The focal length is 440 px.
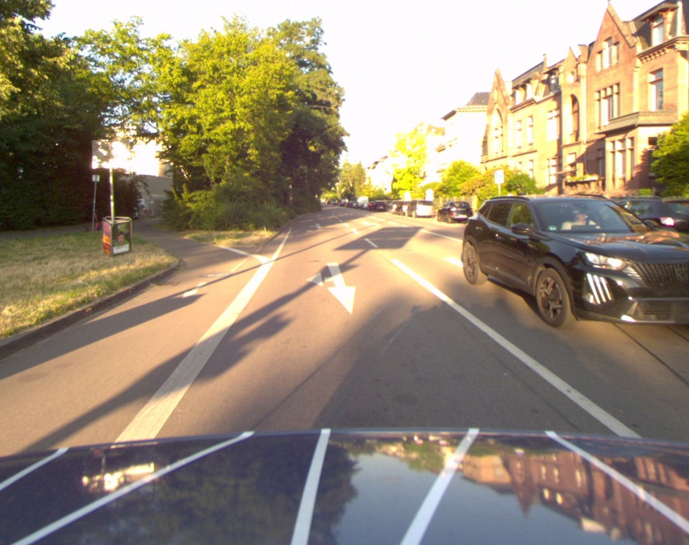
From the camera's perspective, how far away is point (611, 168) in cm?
2694

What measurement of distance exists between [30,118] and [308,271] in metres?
6.77

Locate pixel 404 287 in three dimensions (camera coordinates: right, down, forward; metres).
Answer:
(1.12, 0.24, 8.42)

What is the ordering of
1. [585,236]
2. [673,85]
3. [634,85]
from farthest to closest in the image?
[634,85] → [673,85] → [585,236]

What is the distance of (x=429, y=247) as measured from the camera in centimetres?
1433

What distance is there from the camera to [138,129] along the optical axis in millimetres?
24089

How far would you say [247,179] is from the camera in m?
24.3

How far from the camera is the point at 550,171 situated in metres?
38.1

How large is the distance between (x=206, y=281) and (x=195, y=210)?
45.4 feet

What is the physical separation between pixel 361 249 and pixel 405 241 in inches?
93.4

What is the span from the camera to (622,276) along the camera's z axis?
4593 mm

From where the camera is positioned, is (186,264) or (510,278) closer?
(510,278)

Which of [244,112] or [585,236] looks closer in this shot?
[585,236]

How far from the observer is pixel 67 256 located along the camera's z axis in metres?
12.5

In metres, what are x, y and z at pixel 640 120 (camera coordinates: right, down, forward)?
(16.48, -8.55, 24.21)

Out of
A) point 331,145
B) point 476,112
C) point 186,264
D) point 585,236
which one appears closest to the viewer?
point 585,236

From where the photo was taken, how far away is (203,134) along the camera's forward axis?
26.6m

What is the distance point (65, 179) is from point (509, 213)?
92.0 feet

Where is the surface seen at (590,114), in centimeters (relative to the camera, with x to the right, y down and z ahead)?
(1776, -1149, 3113)

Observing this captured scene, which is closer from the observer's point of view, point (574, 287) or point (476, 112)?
point (574, 287)

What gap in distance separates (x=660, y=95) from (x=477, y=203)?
15.4 meters

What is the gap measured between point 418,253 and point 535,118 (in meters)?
33.3

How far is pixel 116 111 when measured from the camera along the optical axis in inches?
931
